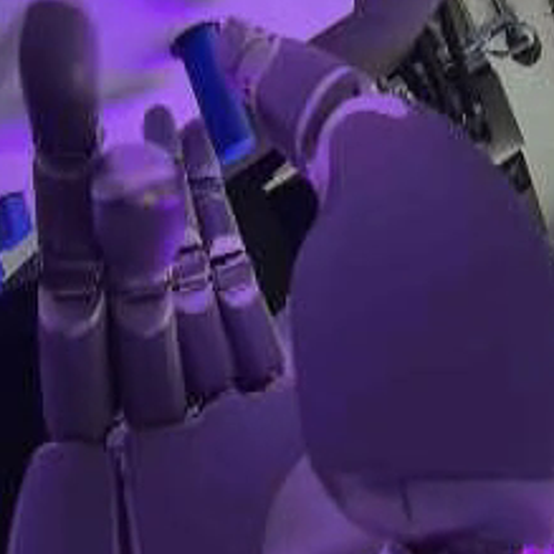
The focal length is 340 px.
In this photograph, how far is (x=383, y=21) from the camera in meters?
0.251

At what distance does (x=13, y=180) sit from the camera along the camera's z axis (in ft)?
0.429

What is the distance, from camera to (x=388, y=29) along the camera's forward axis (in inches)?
11.16

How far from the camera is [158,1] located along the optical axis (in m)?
0.088

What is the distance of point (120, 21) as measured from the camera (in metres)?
0.086

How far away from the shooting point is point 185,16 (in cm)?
10.4

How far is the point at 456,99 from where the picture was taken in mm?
481

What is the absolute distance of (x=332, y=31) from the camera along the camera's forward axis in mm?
213
